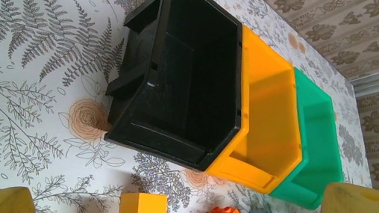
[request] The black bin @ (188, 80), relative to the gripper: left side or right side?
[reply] Right
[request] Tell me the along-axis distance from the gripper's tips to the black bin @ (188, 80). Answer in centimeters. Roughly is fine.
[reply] About 28 cm
